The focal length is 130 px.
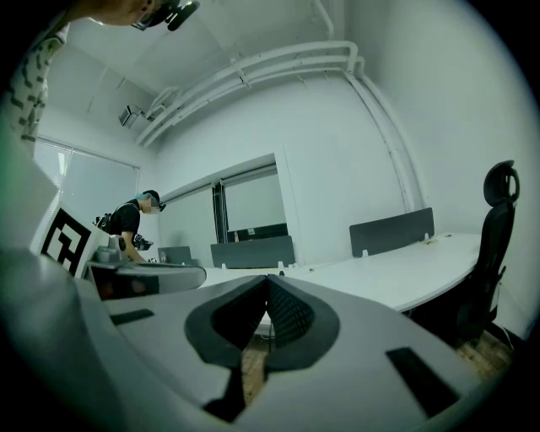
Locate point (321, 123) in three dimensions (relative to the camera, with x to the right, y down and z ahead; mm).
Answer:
(500, -863, 1034)

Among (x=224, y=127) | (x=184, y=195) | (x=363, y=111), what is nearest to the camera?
(x=363, y=111)

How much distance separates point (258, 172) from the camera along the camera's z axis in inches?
52.83

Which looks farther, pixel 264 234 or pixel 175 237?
pixel 175 237

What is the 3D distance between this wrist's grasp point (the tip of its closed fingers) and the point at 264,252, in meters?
0.93

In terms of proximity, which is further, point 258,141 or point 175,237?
point 175,237

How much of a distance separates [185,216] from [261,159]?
126.3cm

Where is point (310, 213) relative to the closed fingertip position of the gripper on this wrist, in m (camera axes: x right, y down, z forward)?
(0.341, -0.048, 0.906)

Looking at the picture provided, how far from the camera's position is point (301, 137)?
1.08 metres

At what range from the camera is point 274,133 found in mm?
1157

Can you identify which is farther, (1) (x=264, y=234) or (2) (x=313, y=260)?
(1) (x=264, y=234)

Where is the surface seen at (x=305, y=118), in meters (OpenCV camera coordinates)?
(0.358, -0.943, 1.079)

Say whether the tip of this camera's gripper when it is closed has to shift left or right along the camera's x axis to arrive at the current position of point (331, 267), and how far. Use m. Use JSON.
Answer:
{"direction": "right", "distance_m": 0.421}

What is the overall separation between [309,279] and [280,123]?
1.39m

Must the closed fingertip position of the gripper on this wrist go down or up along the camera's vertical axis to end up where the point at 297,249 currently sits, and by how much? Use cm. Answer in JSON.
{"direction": "down", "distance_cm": 23.9}

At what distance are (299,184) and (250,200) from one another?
0.56 metres

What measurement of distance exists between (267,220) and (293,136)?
2.836 feet

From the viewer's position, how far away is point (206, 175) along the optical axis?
1.33 meters

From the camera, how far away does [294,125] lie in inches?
43.63

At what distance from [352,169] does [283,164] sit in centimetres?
59.4

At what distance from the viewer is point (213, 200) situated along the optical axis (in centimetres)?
144.1

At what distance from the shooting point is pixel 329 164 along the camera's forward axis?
99.7 centimetres

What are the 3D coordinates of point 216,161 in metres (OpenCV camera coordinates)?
(-0.600, -0.583, 1.324)

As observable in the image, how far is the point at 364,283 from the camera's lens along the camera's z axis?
0.47 metres

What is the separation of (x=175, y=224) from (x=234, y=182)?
111.3 centimetres

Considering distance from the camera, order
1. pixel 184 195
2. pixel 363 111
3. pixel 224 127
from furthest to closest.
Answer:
pixel 184 195 > pixel 224 127 > pixel 363 111

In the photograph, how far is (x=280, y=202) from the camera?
4.160 feet
